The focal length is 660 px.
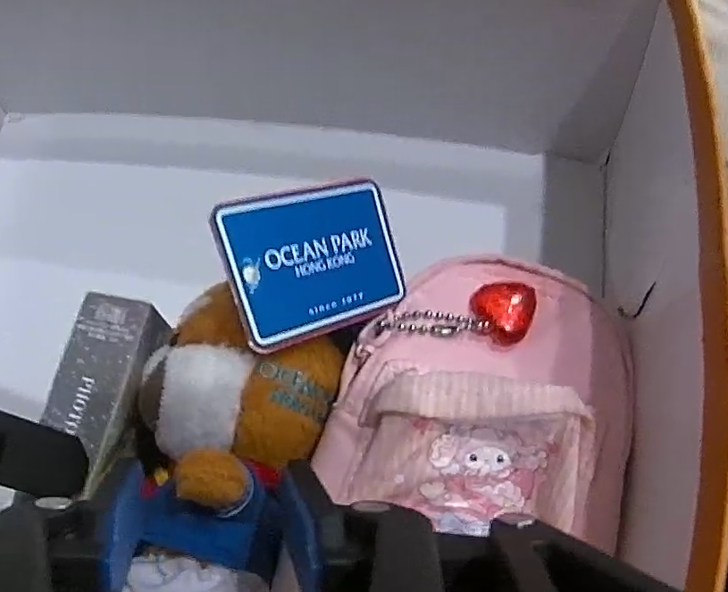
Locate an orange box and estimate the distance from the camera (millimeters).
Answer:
(708, 213), 127 millimeters

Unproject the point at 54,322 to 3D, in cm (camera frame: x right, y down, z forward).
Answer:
(-11.6, 1.0, 22.8)

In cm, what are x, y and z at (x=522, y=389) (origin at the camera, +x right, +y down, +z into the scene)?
(3.8, 2.1, 15.1)

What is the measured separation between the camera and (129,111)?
0.872 ft

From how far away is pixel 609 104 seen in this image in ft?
0.682

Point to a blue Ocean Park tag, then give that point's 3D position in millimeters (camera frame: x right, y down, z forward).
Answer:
(309,264), at (-14, -8, 166)

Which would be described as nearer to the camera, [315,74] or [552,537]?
[552,537]

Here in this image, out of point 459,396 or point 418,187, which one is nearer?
point 459,396

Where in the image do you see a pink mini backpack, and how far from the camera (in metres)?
[476, 419], 0.153 metres

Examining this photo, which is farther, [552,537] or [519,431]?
[519,431]

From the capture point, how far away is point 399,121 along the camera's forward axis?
24.3 centimetres

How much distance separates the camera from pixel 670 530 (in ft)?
0.382

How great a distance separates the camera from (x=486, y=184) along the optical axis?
238mm

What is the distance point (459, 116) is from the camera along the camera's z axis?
233mm

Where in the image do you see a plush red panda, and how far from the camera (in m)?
(225,419), 0.150 m

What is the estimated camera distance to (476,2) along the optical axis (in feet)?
0.607

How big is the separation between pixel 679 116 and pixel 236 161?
0.168 meters

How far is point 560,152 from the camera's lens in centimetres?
23.7

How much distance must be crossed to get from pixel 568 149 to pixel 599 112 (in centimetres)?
2.4

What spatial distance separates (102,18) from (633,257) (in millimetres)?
199

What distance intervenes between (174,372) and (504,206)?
0.136m
